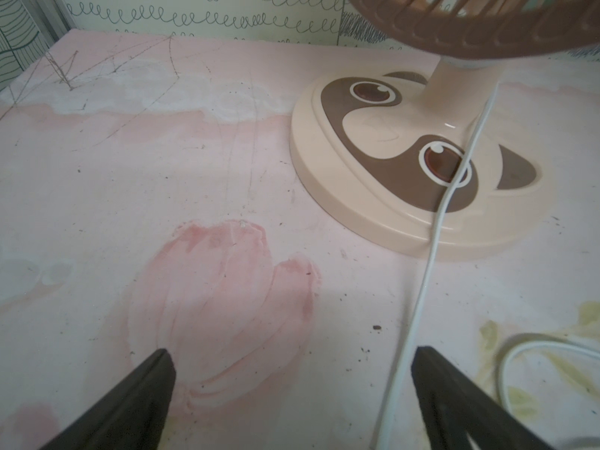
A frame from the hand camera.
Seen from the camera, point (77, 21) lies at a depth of 34.4 cm.
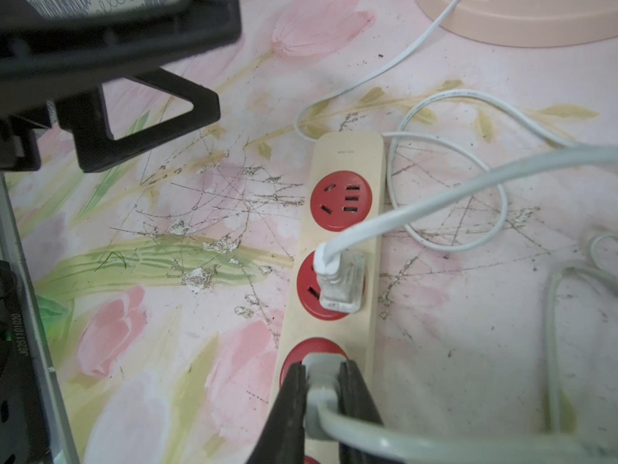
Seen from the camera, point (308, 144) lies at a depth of 21.4 cm.
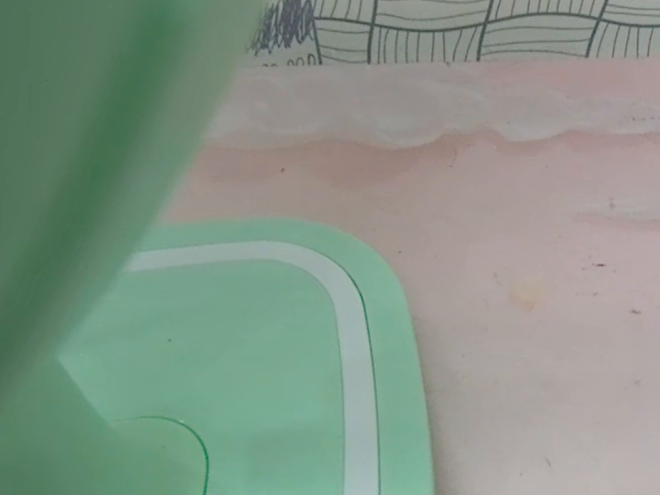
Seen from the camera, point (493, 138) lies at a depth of 33.9 cm.
